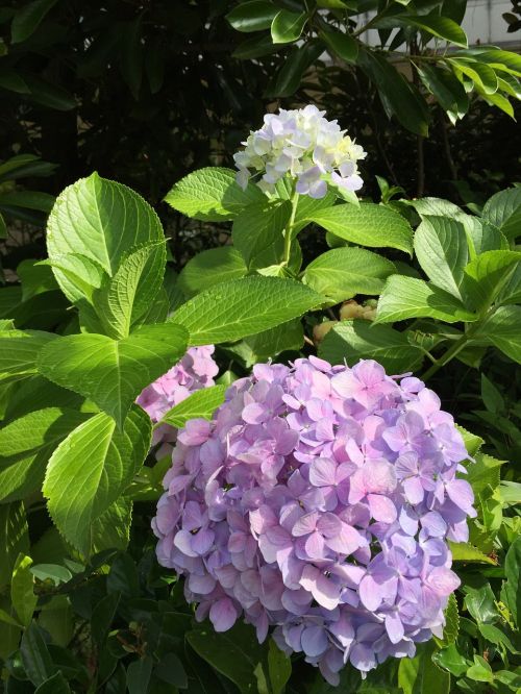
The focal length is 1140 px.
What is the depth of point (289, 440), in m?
0.625
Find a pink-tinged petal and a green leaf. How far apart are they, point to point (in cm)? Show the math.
Pink-tinged petal: pixel (320, 588), depth ~ 59.4 cm
Green leaf: pixel (97, 477), depth ~ 66.0 cm
Gap in the image plane ~ 13.6 cm
Depth gap = 66.0 - 59.4 = 6.6 cm
Straight-line distance = sqrt(gap in the image plane**2 + depth gap**2) = sqrt(13.6**2 + 6.6**2) = 15.1 cm
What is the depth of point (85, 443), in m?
0.682
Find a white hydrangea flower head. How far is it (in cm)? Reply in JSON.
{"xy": [300, 153], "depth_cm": 80.7}
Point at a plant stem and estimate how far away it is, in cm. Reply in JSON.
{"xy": [290, 229], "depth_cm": 87.8}
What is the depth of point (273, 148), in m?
0.819
